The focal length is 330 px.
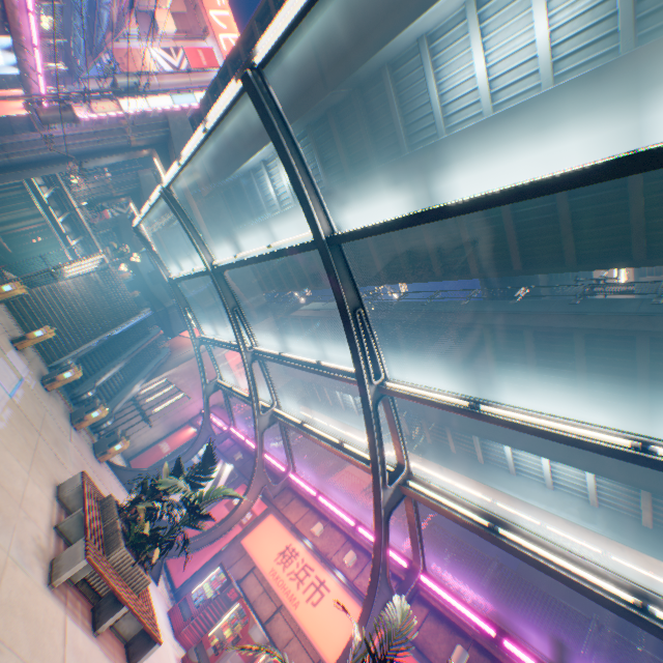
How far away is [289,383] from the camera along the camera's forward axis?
3225 cm

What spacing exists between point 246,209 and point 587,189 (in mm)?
21930

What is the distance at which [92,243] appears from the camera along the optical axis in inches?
1025

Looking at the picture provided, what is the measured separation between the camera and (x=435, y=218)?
473 centimetres

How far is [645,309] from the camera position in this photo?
11711mm

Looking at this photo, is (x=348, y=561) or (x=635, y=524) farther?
(x=635, y=524)

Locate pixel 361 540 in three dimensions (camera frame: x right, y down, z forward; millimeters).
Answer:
(993, 7020, 11148)

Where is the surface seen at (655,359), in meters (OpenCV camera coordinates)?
(10.89, 0.96, 11.15)

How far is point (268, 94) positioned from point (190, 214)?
79.9 feet

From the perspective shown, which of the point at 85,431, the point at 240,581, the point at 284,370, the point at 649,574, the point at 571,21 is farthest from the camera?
the point at 284,370

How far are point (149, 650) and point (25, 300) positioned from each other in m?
18.7

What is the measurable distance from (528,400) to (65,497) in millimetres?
16521

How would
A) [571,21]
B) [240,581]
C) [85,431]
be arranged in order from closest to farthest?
[571,21] → [240,581] → [85,431]

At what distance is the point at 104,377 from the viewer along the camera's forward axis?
2023 cm

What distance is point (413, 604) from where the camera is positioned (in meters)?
9.66

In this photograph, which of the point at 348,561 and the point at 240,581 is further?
the point at 240,581

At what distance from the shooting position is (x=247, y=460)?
18.8 m

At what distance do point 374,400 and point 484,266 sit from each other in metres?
9.36

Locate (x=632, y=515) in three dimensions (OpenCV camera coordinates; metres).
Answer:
(12.74, 7.79, 14.04)

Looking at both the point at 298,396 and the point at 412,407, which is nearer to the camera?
the point at 412,407

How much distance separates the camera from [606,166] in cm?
317

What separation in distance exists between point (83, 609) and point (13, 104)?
24.2 metres

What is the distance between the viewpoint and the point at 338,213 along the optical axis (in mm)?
16328
